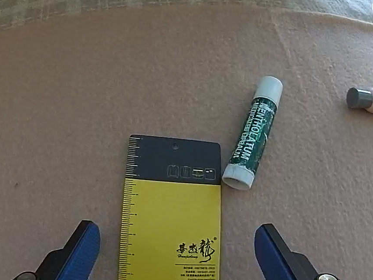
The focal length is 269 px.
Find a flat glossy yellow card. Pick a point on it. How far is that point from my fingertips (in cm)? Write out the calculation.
Where the fingertips would meet: at (177, 223), depth ≈ 13.1 cm
Flat glossy yellow card: at (170, 244), depth ≈ 12.8 cm
Ahead = object depth − fingertip depth = 12.8 − 13.1 = -0.3 cm
Right of the fingertips ≈ -0.3 cm
Down from the fingertips ≈ 1.0 cm
Distance = √(ahead² + right² + down²) = √((-0.3)² + (-0.3)² + 1.0²) = 1.1 cm
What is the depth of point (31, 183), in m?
0.131
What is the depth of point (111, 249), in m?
0.125
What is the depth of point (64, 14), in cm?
17.3
